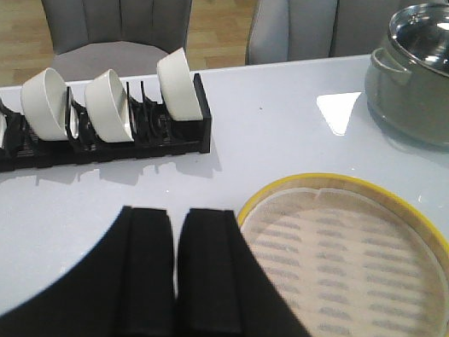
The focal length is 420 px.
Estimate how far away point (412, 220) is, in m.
0.452
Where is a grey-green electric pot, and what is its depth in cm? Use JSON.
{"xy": [408, 71], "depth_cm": 63.3}
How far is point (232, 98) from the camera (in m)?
0.785
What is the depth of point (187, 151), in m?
0.682
